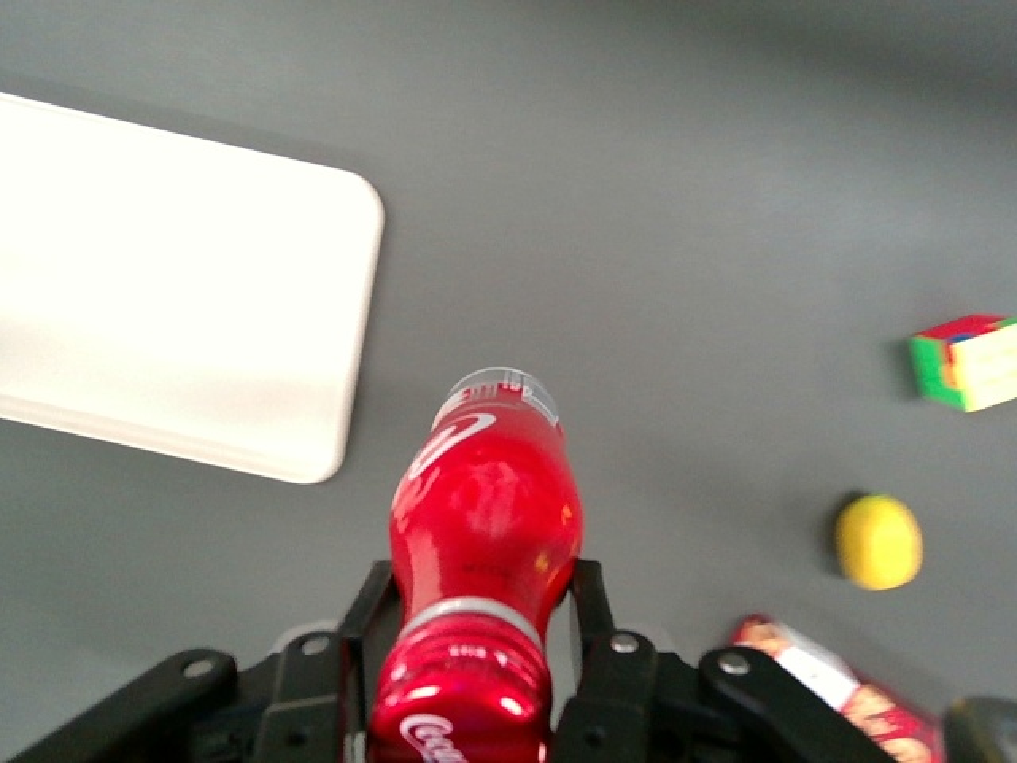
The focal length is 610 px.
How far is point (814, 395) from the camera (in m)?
0.525
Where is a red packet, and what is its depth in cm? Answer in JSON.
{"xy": [827, 677], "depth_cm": 53.8}
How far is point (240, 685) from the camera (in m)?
0.101
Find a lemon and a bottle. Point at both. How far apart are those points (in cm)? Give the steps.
Lemon: pixel (879, 541), depth: about 50.2 cm
Bottle: pixel (487, 547), depth: about 13.5 cm
Offset across the image: about 32.2 cm
Depth offset = 50.2 - 13.5 = 36.7 cm
Straight-line distance = sqrt(offset across the image^2 + depth offset^2) = sqrt(32.2^2 + 36.7^2) = 48.8 cm
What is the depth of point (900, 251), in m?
0.500
